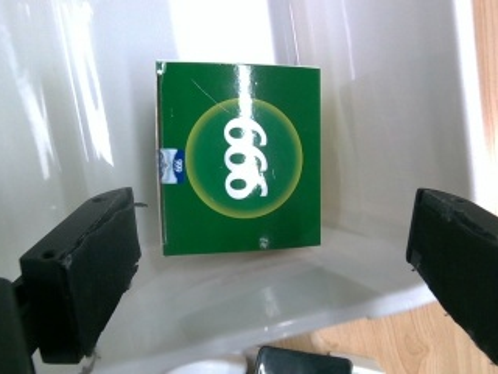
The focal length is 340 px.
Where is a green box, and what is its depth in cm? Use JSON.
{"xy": [237, 111], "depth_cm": 14.9}
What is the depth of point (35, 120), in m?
0.207
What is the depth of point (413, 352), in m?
0.269
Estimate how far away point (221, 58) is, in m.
0.226
